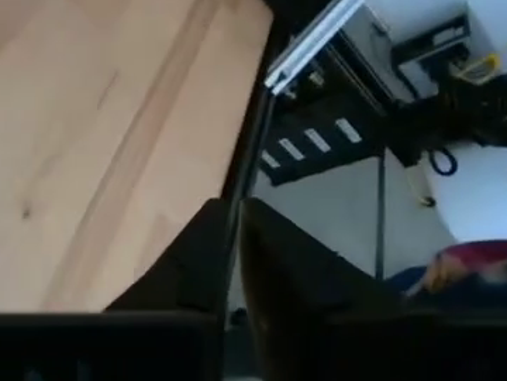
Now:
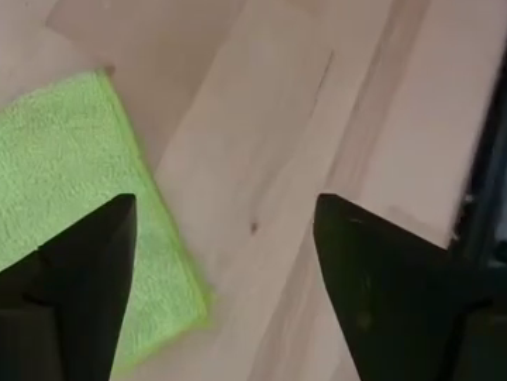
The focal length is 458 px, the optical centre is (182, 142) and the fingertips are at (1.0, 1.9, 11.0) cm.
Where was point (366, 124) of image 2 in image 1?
[140, 143]
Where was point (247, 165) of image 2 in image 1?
[26, 152]
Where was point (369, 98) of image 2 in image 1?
[143, 122]
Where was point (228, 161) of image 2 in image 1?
[7, 144]
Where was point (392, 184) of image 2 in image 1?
[161, 195]
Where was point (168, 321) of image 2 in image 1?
out of view
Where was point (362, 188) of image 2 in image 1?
[134, 194]
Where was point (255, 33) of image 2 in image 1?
[49, 34]
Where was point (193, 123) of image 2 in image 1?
out of view
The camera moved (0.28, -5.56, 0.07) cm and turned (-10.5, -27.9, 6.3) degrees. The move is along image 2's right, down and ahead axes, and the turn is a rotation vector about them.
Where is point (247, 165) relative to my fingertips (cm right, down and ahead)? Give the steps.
Same point in image 1: (26, 152)
Lens distortion: small
With the camera's turn undone = (26, 152) rotated by (10.5, 27.9, -6.3) degrees = (252, 72)
Parallax in y = 72 - 165 = -93 px
Pixels from centre = 72 - 142 = -70 px
Depth = (focal length × move down - pixels from centre × move ahead) / parallax = (458 × (-5.56) - (-70) × 0.07) / (-93) = (-2546.48 - (-4.9)) / (-93) = -2541.58 / (-93) = 27.3 cm
Right of the camera = (x - centre x) × depth / focal length = (247 - 182) × 27.3 / 458 = 3.9 cm
Down from the camera = (y - centre y) × depth / focal length = (165 - 142) × 27.3 / 458 = 1.4 cm
Offset = (right, down, depth) - fingertips = (3.9, 1.4, 27.3) - (1.0, 1.9, 11.0) = (2.9, -0.5, 16.3) cm
If I closed now, would that point be between the fingertips? no
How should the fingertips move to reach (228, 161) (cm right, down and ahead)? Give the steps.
Same point in image 1: (7, 144)
Lens distortion: small
With the camera's turn undone = (7, 144) rotated by (10.5, 27.9, -6.3) degrees = (234, 66)
Parallax in y = 66 - 161 = -95 px
Pixels from centre = 66 - 142 = -76 px
Depth = (focal length × move down - pixels from centre × move ahead) / parallax = (458 × (-5.56) - (-76) × 0.07) / (-95) = (-2546.48 - (-5.32)) / (-95) = -2541.16 / (-95) = 26.7 cm
Right of the camera = (x - centre x) × depth / focal length = (228 - 182) × 26.7 / 458 = 2.7 cm
Down from the camera = (y - centre y) × depth / focal length = (161 - 142) × 26.7 / 458 = 1.1 cm
Offset = (right, down, depth) - fingertips = (2.7, 1.1, 26.7) - (1.0, 1.9, 11.0) = (1.7, -0.8, 15.7) cm
If I closed now, would that point be between the fingertips? no
